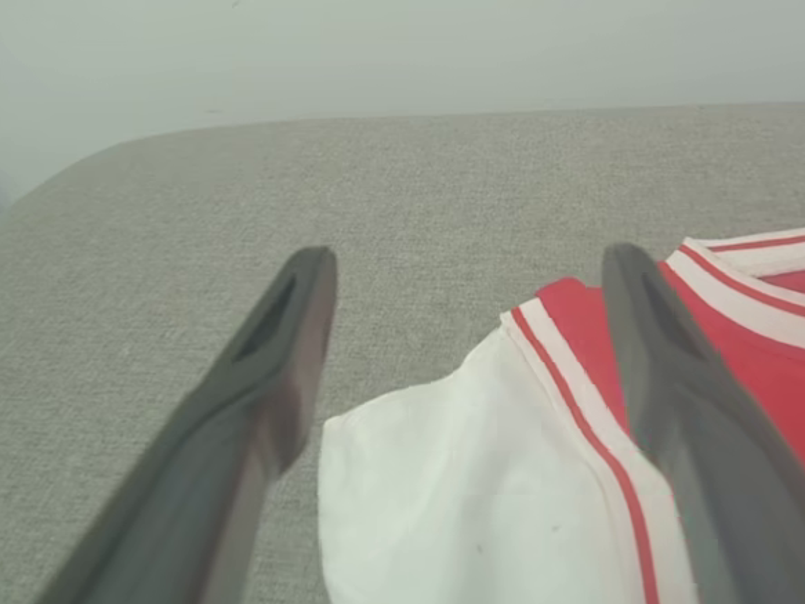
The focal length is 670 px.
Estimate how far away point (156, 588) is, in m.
0.06
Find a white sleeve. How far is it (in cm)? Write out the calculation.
Position in the image: (475, 546)
Edge pixels: (327, 582), (612, 523)
Span in pixels = √((612 − 327)² + (582 − 523)²) = 291 px
Actual span ≈ 8.3 cm
Distance = focal length × actual span ÷ span in pixels = 670 × 8.3 ÷ 291 = 19.1 cm
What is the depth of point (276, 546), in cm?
20.7
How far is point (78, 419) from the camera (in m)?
0.26
